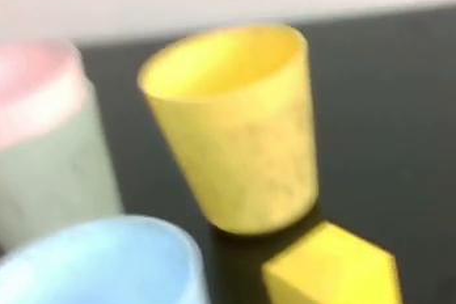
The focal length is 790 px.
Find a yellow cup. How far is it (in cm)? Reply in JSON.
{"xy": [233, 169], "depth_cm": 35.5}
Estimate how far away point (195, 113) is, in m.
0.336
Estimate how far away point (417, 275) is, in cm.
33.0
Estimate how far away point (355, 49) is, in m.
0.528
